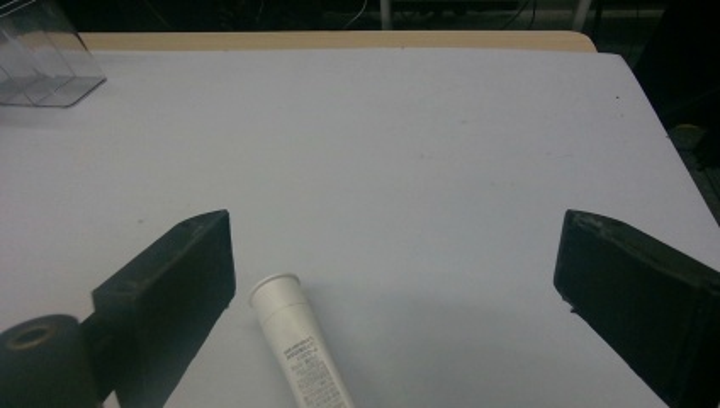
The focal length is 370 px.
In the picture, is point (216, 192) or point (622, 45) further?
point (622, 45)

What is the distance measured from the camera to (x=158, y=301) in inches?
2.54

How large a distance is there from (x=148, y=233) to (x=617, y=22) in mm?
2073

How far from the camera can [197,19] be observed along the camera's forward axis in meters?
1.353

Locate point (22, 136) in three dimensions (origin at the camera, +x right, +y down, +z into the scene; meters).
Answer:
(-0.306, -0.060, 0.333)

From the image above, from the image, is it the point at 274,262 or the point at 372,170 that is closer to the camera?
the point at 274,262

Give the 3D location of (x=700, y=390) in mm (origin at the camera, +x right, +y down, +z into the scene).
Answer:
(58, 32, 63)

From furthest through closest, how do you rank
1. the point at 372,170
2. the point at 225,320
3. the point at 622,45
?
the point at 622,45 > the point at 372,170 > the point at 225,320

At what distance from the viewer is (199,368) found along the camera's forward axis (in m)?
0.176

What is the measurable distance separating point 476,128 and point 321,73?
0.529ft

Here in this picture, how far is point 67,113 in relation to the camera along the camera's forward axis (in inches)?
13.99

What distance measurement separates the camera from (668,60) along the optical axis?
950 mm

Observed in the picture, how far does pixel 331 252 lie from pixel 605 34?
1.898 metres

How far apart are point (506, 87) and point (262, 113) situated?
0.208m

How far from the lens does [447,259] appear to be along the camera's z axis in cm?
20.3

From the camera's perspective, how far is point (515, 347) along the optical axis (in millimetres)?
169

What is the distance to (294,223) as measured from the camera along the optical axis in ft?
0.759
